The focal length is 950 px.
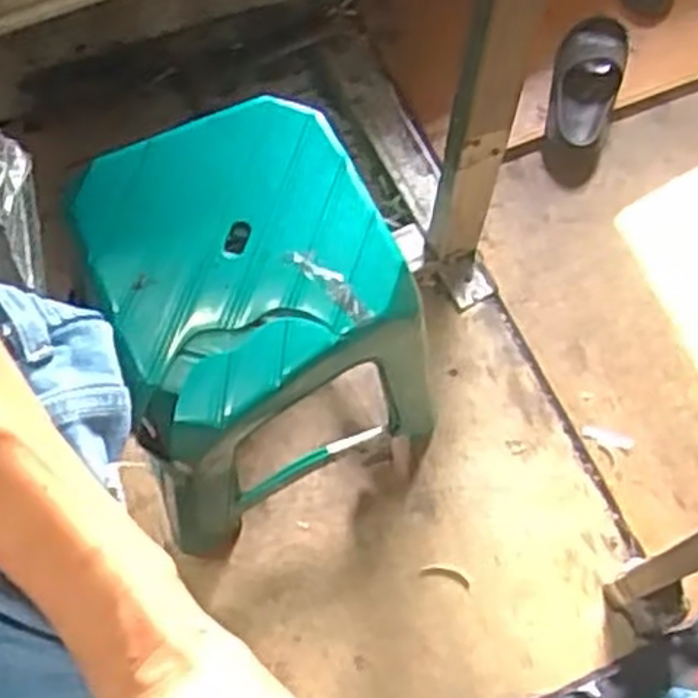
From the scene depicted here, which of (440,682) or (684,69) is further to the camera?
(684,69)

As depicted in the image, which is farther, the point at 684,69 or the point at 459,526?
the point at 684,69

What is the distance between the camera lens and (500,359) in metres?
1.363

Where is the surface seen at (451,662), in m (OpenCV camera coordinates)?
(0.133, 0.407, 1.252)

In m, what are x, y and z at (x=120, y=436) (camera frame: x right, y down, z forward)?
(-0.102, 0.039, 0.430)

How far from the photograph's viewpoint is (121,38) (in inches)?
56.36

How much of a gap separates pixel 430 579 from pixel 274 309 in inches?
21.42

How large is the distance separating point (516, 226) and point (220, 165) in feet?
2.076

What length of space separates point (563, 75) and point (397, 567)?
796 millimetres

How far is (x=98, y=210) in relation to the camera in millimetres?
910

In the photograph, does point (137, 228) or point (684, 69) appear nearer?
point (137, 228)

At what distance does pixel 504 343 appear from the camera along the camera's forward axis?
137.2 centimetres

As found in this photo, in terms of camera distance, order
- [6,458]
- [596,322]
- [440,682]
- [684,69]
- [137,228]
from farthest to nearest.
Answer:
[684,69], [596,322], [440,682], [137,228], [6,458]

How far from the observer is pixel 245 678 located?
1.268ft

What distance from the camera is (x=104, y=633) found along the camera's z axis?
362 mm

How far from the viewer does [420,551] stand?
4.216 feet

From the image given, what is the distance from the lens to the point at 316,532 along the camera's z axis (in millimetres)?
1280

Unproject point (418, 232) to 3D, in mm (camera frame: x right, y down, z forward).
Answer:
(101, -169, 1365)

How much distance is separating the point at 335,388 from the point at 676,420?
49.6 centimetres

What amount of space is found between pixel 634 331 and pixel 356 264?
636 millimetres

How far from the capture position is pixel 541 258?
1412 mm

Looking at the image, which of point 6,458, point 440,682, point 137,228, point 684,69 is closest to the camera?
point 6,458
